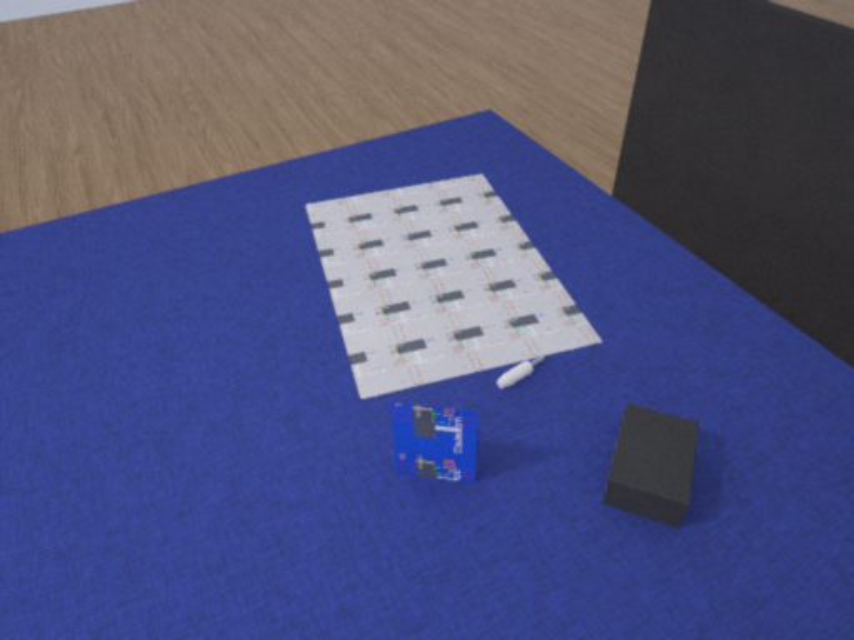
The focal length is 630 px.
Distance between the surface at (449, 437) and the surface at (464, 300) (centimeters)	19.7
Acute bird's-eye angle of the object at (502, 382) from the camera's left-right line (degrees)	37
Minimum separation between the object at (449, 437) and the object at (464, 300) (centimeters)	5.5
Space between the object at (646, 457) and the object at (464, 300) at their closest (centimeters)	8.6
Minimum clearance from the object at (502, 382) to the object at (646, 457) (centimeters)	8.0
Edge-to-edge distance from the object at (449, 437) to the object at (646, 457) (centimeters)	8.7
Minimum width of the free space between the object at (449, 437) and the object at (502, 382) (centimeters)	6.6
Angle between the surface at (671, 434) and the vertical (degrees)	90
